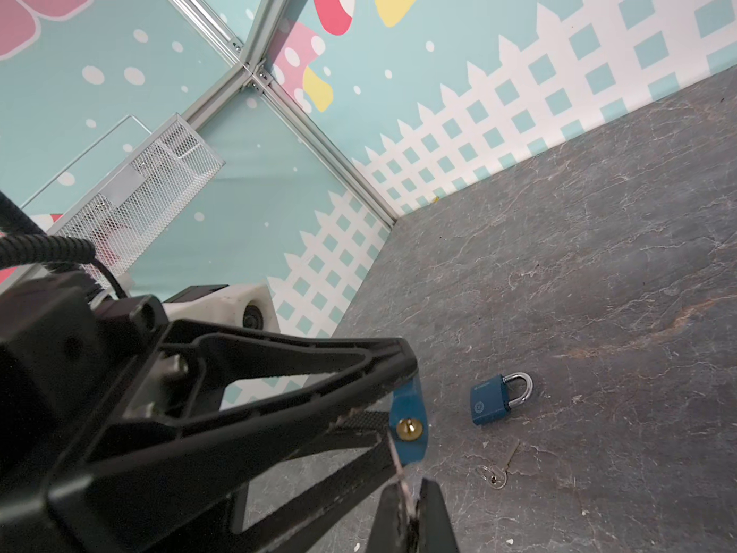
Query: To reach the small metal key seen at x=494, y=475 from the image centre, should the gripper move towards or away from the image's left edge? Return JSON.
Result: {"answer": "away from"}
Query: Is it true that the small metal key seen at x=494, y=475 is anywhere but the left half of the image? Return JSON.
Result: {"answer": "yes"}
